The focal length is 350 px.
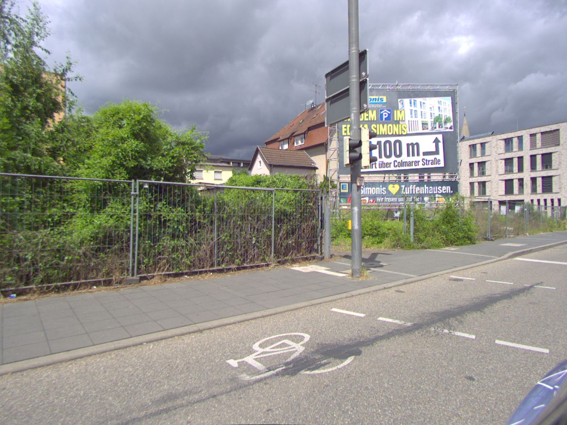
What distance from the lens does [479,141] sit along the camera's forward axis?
210ft

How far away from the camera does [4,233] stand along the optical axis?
5.64 m

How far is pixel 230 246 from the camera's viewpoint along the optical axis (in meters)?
8.14

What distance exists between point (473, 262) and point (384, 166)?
816cm

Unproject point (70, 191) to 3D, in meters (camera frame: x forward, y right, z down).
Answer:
(7.48, -4.68, -0.44)

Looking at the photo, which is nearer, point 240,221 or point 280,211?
point 240,221

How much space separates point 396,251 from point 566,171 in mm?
55858

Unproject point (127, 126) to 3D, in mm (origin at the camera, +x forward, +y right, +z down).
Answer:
(7517, -3430, -1803)

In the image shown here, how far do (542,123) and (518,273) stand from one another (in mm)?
59699

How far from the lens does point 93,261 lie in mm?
6306

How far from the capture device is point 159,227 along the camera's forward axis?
734 cm

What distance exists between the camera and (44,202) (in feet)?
28.7

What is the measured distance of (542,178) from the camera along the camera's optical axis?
5595 centimetres

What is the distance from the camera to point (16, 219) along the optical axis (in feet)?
22.0

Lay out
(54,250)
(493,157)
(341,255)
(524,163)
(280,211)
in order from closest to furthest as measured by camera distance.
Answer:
(54,250), (280,211), (341,255), (524,163), (493,157)

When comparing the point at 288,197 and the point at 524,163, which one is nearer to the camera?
the point at 288,197

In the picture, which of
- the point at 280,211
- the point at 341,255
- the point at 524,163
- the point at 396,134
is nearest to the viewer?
the point at 280,211

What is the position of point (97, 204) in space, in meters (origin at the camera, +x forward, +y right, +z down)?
(7.26, -3.94, -0.15)

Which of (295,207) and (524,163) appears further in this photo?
(524,163)

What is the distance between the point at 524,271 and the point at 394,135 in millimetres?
9751

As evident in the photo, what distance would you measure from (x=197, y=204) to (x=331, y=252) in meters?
5.19

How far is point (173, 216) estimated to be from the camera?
7576mm

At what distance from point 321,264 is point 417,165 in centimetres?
1060
